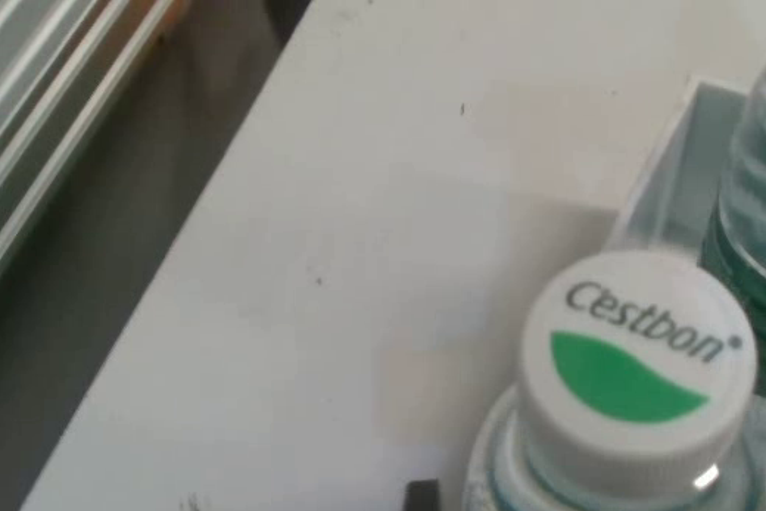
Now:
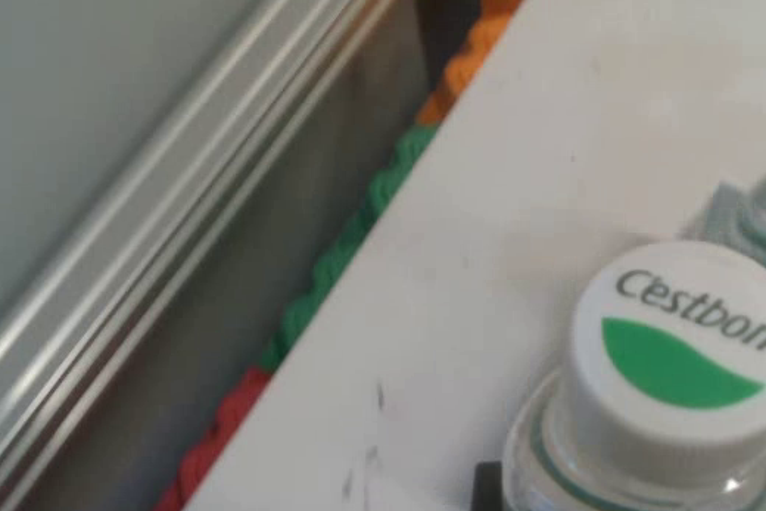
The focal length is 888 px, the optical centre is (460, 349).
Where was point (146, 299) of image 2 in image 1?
out of view
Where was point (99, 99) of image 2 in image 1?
out of view
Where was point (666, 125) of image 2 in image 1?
[593, 45]
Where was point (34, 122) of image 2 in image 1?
out of view
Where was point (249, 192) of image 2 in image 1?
[19, 223]
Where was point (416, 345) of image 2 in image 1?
[246, 420]
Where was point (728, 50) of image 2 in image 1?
out of view
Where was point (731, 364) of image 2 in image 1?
moved
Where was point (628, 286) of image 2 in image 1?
moved
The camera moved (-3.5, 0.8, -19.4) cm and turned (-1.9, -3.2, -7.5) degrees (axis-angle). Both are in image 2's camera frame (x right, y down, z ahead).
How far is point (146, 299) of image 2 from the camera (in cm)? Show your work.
In image 1: out of view, so can't triangulate
Depth by eye: about 62.1 cm
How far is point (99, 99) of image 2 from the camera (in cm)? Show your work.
In image 1: out of view, so can't triangulate
Depth by eye: about 60.7 cm
